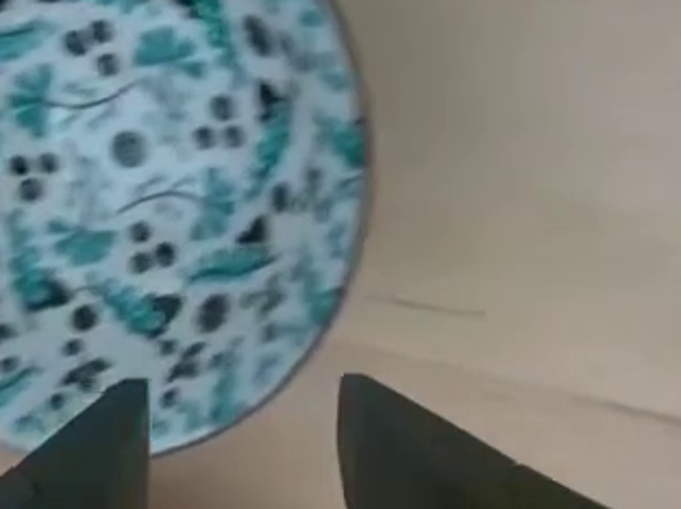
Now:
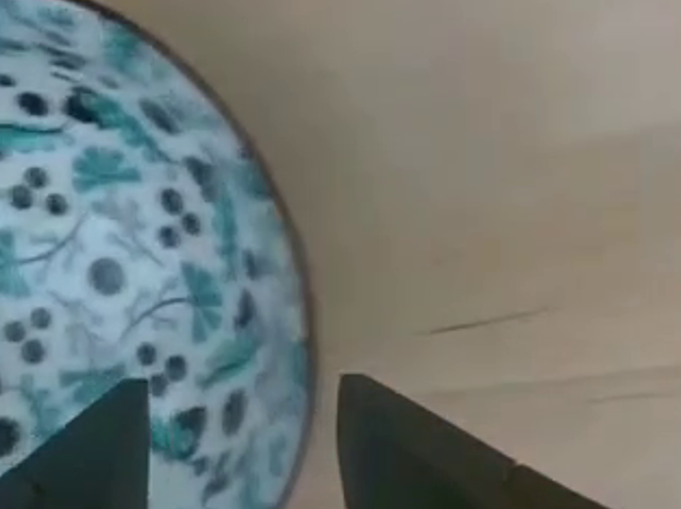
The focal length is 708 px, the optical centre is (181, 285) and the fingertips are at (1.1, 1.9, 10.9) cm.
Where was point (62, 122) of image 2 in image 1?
out of view
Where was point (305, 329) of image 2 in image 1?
[341, 282]
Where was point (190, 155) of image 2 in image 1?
[265, 79]
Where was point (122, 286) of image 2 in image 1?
[140, 163]
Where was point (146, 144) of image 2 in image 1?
[226, 50]
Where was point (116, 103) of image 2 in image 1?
[219, 4]
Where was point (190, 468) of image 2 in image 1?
[155, 346]
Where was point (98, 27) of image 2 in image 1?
out of view
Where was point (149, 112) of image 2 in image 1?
[251, 28]
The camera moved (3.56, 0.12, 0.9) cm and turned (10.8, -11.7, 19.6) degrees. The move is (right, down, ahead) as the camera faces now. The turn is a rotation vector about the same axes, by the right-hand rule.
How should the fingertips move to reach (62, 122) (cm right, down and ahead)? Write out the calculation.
Match in image 1: out of view, so can't triangulate
Depth by eye ≈ 15.4 cm
Right of the camera = (x − centre x) × depth / focal length = (62 − 181) × 15.4 / 708 = -2.6 cm
Down from the camera = (y − centre y) × depth / focal length = (122 − 285) × 15.4 / 708 = -3.5 cm
Offset = (right, down, depth) − fingertips = (-2.6, -3.5, 15.4) − (1.1, 1.9, 10.9) = (-3.7, -5.4, 4.5) cm
Between the fingers? no
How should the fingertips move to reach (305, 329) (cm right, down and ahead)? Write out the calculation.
Match in image 1: (341, 282)
Lens distortion: small
With the camera's turn undone = (341, 282) rotated by (-10.8, 11.7, -19.6) degrees = (515, 335)
Shift in x = 515 − 305 = 210 px
Pixels from centre = 515 − 181 = 334 px
Depth = (focal length × move right − pixels from centre × move ahead) / shift = (708 × 3.56 − 334 × 0.9) / 210 = (2520.48 − 300.6) / 210 = 2219.88 / 210 = 10.6 cm
Right of the camera = (x − centre x) × depth / focal length = (305 − 181) × 10.6 / 708 = 1.9 cm
Down from the camera = (y − centre y) × depth / focal length = (329 − 285) × 10.6 / 708 = 0.7 cm
Offset = (right, down, depth) − fingertips = (1.9, 0.7, 10.6) − (1.1, 1.9, 10.9) = (0.8, -1.2, -0.3) cm
Between the fingers? maybe
